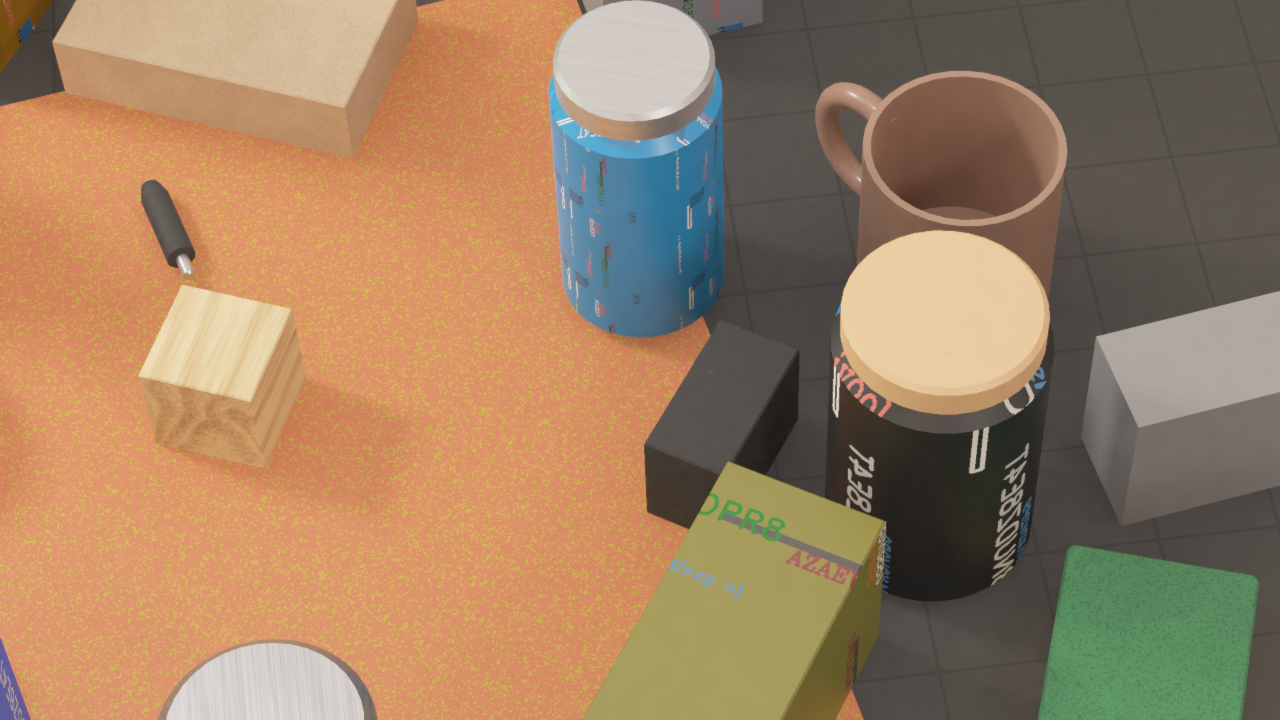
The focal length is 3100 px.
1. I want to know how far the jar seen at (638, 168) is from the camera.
Looks like 1.16 m.
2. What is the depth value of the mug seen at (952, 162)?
Somewhere near 1.26 m.
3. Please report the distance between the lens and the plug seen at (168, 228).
Looks like 1.27 m.
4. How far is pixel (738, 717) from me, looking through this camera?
The depth is 1.05 m.
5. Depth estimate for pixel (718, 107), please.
1.16 m from the camera.
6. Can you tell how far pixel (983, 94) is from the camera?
About 1.22 m.
